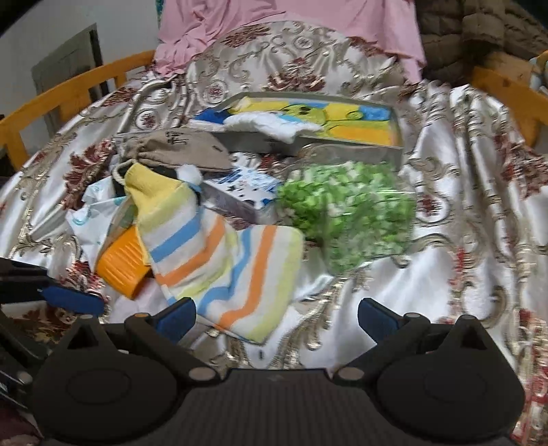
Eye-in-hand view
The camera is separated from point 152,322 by 89 mm.
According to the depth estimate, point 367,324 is 117 mm from the camera.
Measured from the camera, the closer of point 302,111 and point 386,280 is point 386,280.
